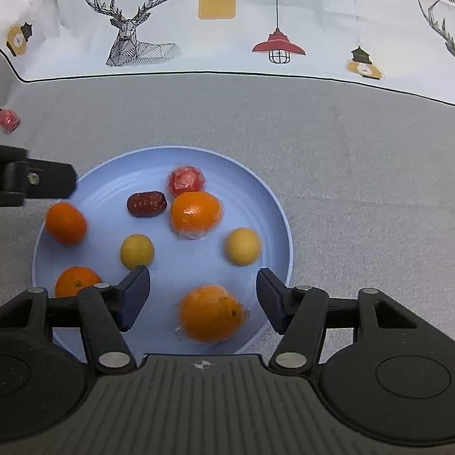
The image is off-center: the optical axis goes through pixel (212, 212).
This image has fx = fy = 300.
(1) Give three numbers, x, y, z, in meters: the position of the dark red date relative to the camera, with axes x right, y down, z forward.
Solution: -0.047, 0.001, 0.242
